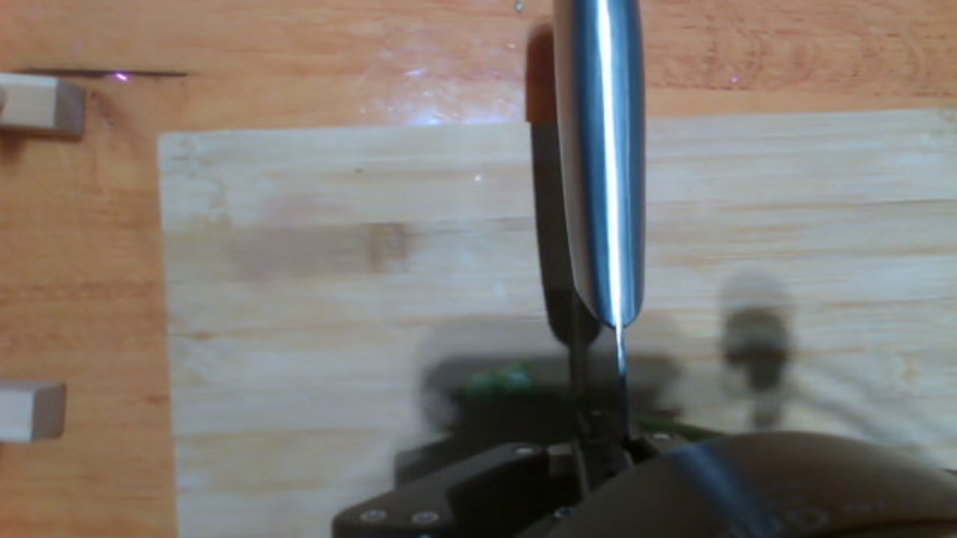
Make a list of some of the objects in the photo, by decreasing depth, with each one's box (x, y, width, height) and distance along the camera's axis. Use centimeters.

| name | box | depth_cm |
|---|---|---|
| wooden cutting board | [160, 111, 797, 427] | 25.3 |
| wooden block | [0, 73, 85, 64] | 24.6 |
| wooden block | [0, 380, 66, 62] | 24.5 |

